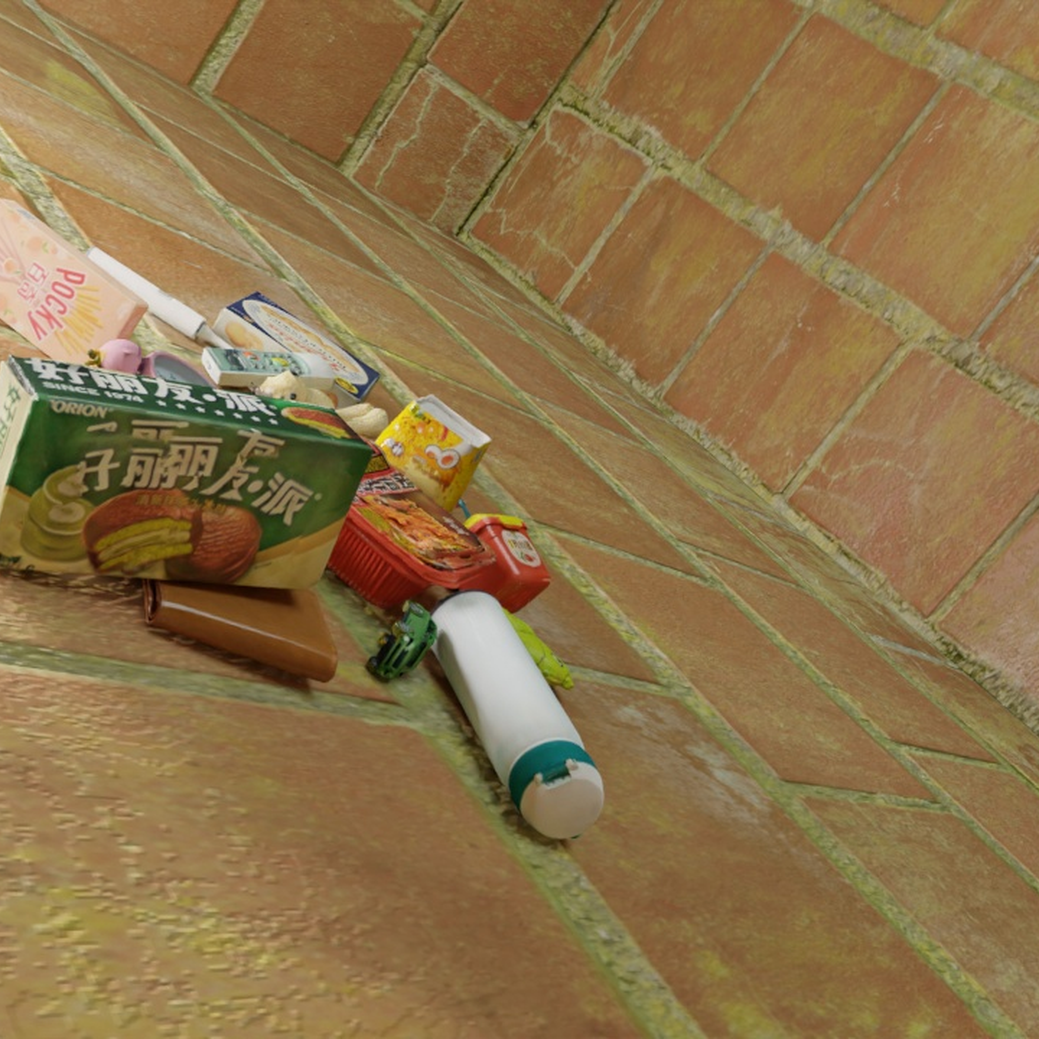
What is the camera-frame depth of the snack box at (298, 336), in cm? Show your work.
Edges: (225, 306), (367, 395)
Real span across the line of sight ≈ 19.1 cm
Apparent span = sqrt((367 - 225)^2 + (395 - 306)^2) = 168 px
Focal length ≈ 1320 px
Distance = focal length * real span / apparent span = 1320 * 19.1 / 168 = 150.1 cm
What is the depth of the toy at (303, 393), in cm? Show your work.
Edges: (264, 379), (384, 428)
Real span across the line of sight ≈ 13.2 cm
Apparent span = sqrt((384 - 264)^2 + (428 - 379)^2) = 130 px
Distance = focal length * real span / apparent span = 1320 * 13.2 / 130 = 134.0 cm
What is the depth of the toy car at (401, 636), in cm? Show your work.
Edges: (428, 609), (377, 679)
Real span across the line of sight ≈ 6.5 cm
Apparent span = sqrt((428 - 377)^2 + (679 - 609)^2) = 87 px
Distance = focal length * real span / apparent span = 1320 * 6.5 / 87 = 98.6 cm
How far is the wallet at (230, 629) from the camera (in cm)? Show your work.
Edges: (144, 595), (334, 644)
Real span across the line of sight ≈ 13.2 cm
Apparent span = sqrt((334 - 144)^2 + (644 - 595)^2) = 196 px
Distance = focal length * real span / apparent span = 1320 * 13.2 / 196 = 88.9 cm
